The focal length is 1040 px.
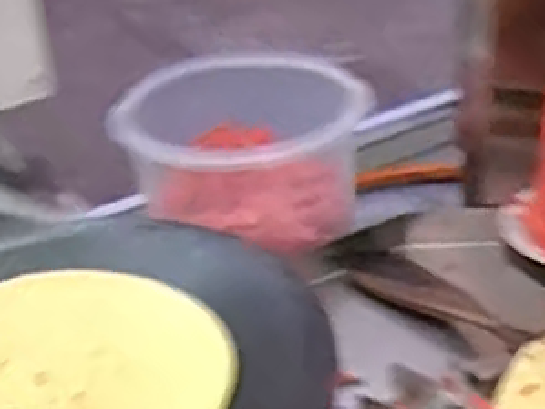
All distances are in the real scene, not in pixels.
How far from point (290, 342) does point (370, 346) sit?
8.86 inches

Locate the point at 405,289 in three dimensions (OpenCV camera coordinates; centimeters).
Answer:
(11.6, 7.4, 90.5)

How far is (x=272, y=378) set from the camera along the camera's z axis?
0.624 meters

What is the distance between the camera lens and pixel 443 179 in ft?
3.892

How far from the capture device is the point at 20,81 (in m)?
0.946

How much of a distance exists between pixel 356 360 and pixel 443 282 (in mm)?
131

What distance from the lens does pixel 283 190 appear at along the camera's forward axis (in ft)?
3.188

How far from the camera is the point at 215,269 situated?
741mm

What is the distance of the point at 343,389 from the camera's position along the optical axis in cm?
79.1

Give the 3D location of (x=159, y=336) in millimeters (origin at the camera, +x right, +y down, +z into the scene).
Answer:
(-73, 86, 691)

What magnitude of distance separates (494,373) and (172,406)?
277 mm

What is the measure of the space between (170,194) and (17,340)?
29.4 centimetres

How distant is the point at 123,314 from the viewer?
712mm

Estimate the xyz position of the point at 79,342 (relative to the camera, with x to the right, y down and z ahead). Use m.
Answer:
(-0.124, 0.089, 0.693)

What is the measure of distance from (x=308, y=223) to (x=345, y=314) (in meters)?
0.095

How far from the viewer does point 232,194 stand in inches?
38.74

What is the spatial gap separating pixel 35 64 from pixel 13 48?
0.032 metres

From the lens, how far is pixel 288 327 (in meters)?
0.655
